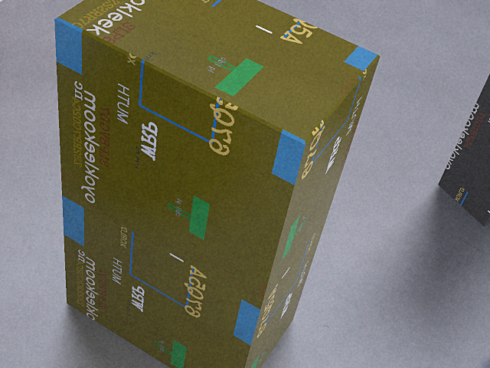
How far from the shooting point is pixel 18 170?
16.81 inches

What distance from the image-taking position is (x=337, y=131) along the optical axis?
261 mm

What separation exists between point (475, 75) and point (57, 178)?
0.31 metres

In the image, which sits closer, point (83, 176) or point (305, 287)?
point (83, 176)

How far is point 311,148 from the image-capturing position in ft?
0.78

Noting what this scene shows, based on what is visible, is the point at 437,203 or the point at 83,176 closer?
the point at 83,176

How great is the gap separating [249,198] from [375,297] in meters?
0.17

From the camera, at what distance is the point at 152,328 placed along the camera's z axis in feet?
1.12

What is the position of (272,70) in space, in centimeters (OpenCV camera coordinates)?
(0.9, -3.7, 25.0)

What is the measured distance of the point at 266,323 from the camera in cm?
31.8

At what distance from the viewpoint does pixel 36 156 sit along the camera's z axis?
0.44m

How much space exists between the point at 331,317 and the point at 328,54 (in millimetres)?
170

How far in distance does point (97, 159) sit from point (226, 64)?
0.07m

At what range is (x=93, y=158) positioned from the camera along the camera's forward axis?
28.9cm

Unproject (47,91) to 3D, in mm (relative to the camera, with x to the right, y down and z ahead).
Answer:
(-124, -58, 476)

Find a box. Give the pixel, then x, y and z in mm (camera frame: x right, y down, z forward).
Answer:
(199, 168), at (-16, -5, 260)

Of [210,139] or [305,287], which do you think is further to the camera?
[305,287]

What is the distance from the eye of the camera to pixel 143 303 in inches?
13.08
